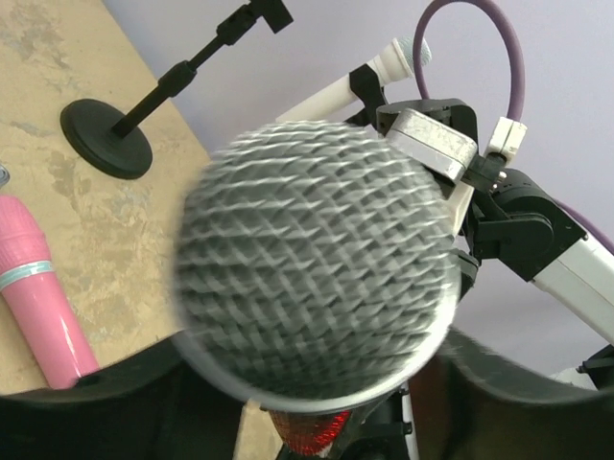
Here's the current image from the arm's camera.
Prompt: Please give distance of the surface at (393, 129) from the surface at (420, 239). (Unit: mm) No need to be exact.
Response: 146 millimeters

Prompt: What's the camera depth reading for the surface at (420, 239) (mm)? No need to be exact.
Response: 67 millimeters

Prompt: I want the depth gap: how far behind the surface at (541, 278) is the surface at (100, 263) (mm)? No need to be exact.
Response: 123 millimeters

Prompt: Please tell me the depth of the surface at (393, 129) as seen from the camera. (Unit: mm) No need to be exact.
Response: 201 millimeters

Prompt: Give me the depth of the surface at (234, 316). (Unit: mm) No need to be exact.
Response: 66 millimeters

